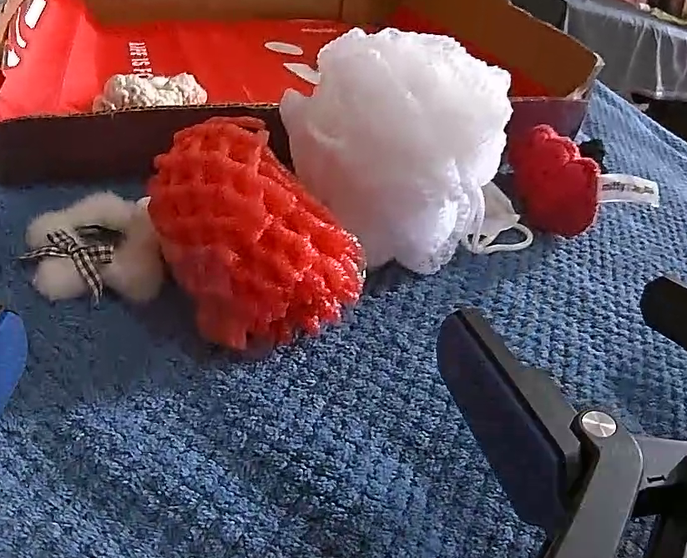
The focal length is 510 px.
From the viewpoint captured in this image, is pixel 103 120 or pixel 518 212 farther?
pixel 518 212

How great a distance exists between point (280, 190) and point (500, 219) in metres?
0.136

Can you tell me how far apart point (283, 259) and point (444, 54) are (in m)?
0.095

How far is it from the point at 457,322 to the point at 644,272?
189 mm

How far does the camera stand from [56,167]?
196mm

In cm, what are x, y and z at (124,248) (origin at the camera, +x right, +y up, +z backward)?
(-7.8, 1.0, -17.4)

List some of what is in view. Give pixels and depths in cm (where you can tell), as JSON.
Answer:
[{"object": "white bath pouf", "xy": [401, 144], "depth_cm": 16.3}, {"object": "blue blanket", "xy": [150, 470], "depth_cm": 12.6}, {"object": "checked bow", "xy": [88, 257], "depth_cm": 16.4}, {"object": "red mesh pouf", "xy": [250, 236]}]

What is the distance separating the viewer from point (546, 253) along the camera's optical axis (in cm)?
24.0

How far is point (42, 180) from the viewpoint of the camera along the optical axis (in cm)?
20.0

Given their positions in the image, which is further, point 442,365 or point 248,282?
point 248,282

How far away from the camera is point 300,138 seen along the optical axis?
0.568ft

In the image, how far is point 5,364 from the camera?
0.090 m

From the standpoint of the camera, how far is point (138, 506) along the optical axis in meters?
0.118

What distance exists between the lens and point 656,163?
0.350 m

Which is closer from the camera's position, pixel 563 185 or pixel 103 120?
pixel 103 120

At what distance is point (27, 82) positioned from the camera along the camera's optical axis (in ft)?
0.725

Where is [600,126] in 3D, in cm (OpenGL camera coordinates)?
(22.6, 11.4, -39.1)

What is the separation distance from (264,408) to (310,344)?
3.2 cm
